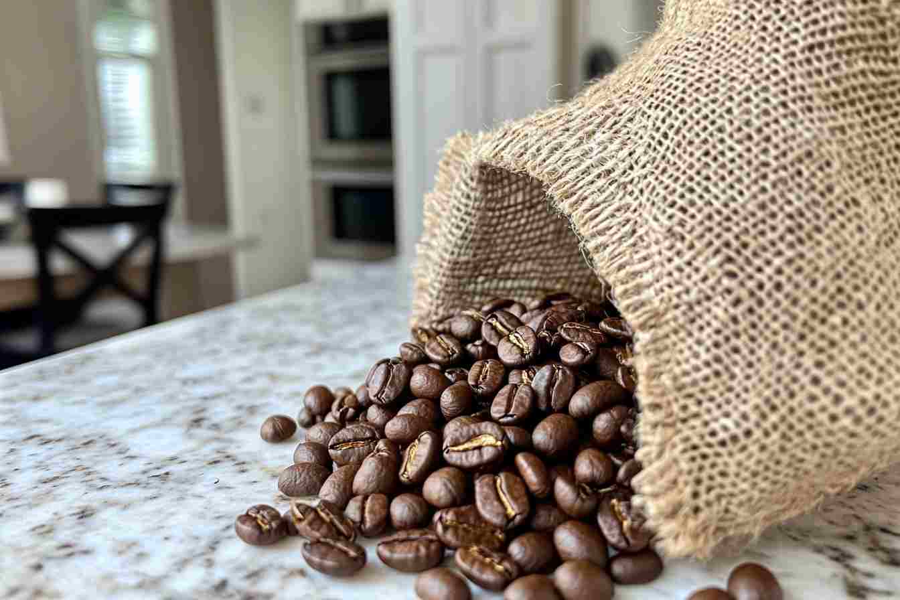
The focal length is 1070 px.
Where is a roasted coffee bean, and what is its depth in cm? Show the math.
Position in the image: (466, 528)
Opposite edges: (434, 518), (505, 540)
Size in pixels = sqrt((505 - 434)^2 + (540 - 518)^2) = 74 px
Real size: about 1.2 cm
Depth = focal length * real size / size in pixels = 1070 * 1.2 / 74 = 17.4 cm
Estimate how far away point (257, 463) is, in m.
0.197
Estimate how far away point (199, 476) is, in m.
0.191
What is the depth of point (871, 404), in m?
0.150
